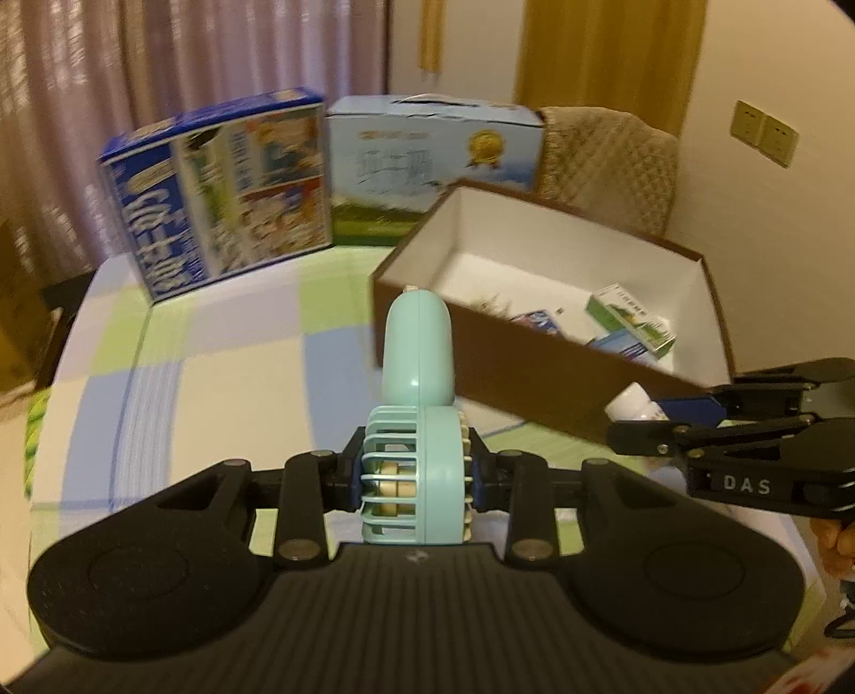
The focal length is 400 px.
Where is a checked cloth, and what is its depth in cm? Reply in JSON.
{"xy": [214, 347], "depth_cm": 41.8}
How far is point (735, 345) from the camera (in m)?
0.721
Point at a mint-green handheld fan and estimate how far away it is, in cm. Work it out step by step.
Position in the image: (420, 427)
Endpoints: (369, 415), (462, 417)
Size in pixels = √((462 − 369)² + (417 − 415)²) = 93 px
True size ≈ 3.0 cm
Depth = focal length × true size ÷ size in pixels = 400 × 3.0 ÷ 93 = 12.9 cm
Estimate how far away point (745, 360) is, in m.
0.698
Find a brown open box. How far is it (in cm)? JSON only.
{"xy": [535, 369], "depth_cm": 32.2}
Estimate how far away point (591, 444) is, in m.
0.356
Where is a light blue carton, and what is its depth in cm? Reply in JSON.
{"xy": [433, 155], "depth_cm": 46.4}
